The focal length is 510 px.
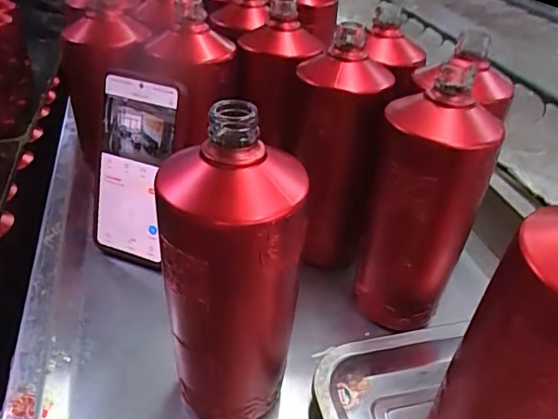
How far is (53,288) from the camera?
0.440 metres

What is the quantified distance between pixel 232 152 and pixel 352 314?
0.291 meters

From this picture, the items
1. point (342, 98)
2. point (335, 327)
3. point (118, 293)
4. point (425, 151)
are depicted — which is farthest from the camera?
point (335, 327)

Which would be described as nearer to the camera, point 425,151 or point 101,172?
point 425,151

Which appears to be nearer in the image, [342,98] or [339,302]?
[342,98]

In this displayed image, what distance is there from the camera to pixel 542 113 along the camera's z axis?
76.7 centimetres

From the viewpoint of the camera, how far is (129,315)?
428mm

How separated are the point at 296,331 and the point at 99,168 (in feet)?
0.795

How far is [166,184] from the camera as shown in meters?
0.266

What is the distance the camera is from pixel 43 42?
1214mm

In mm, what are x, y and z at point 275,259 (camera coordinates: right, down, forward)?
(-2, 26, 264)

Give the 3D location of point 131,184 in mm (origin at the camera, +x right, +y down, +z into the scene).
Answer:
(-132, -23, 459)

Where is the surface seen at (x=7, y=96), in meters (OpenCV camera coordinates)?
(-0.490, -0.204, 0.928)

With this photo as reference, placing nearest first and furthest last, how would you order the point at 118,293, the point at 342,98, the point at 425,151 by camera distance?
the point at 425,151 → the point at 342,98 → the point at 118,293

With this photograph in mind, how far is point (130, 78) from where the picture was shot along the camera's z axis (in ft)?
1.424

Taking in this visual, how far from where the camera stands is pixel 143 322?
42.5cm

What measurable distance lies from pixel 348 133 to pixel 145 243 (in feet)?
0.682

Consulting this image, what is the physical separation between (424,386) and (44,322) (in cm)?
29.7

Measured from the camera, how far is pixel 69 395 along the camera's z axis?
362 millimetres

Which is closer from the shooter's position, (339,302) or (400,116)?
(400,116)

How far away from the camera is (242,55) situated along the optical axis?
47.2cm

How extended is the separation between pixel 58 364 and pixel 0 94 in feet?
2.358

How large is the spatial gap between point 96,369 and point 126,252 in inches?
4.91
